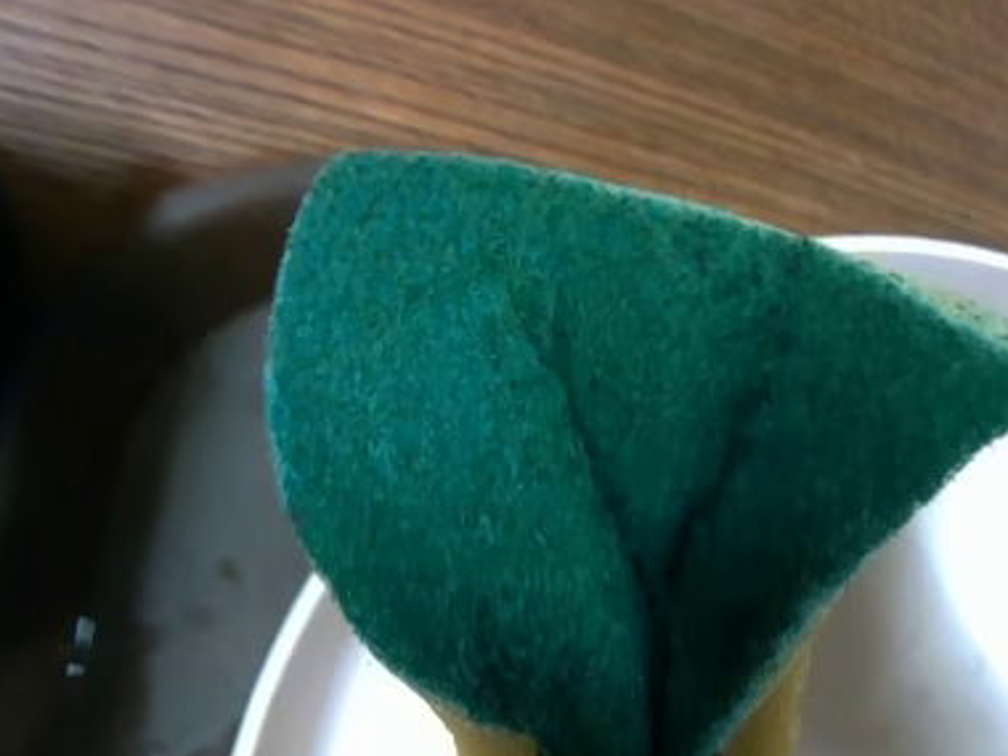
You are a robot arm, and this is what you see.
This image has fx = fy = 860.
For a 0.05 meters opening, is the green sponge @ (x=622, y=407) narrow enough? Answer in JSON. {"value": false}
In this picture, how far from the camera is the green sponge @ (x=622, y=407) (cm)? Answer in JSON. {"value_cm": 8}
